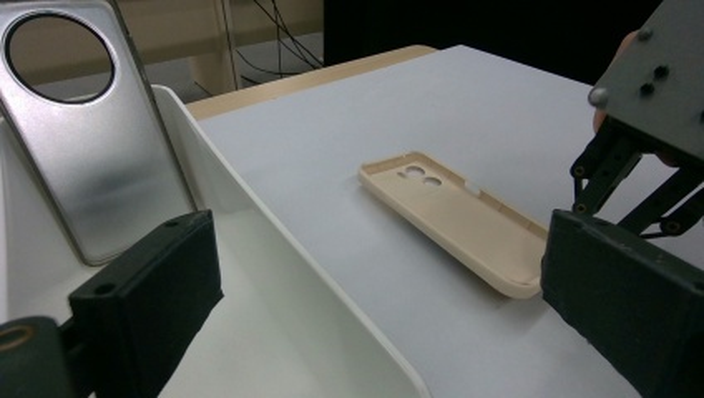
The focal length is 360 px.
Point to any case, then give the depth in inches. (457,219), 11.6 inches
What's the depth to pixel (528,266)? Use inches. 10.1 inches
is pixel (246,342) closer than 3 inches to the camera Nope
